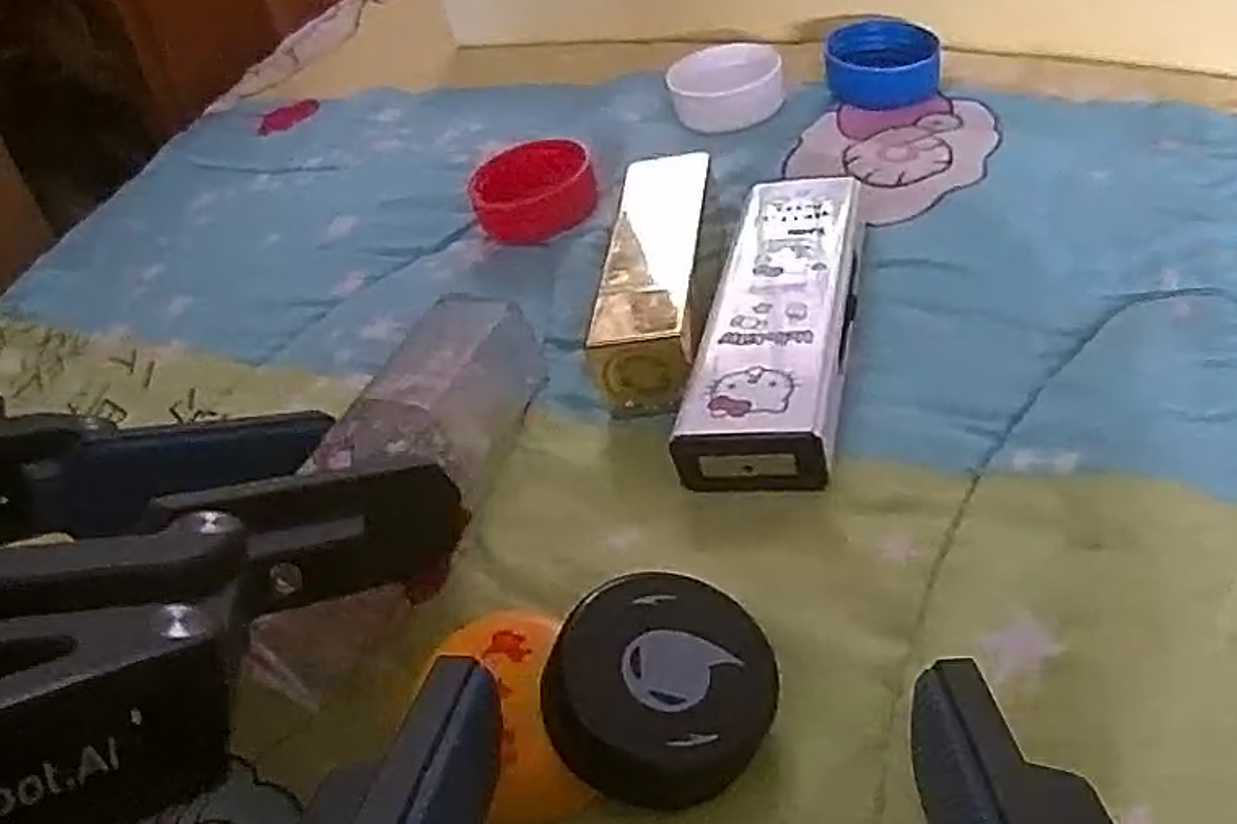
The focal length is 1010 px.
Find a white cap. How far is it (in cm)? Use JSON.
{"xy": [718, 87], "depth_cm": 25.7}
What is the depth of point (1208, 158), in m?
0.206
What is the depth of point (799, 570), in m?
0.150
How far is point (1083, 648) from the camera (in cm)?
13.0
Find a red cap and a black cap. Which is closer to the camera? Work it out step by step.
Red cap: at (529, 189), depth ≈ 23.6 cm
Black cap: at (655, 683), depth ≈ 12.1 cm
Compare the depths: 12.1 < 23.6
Closer to the camera: black cap
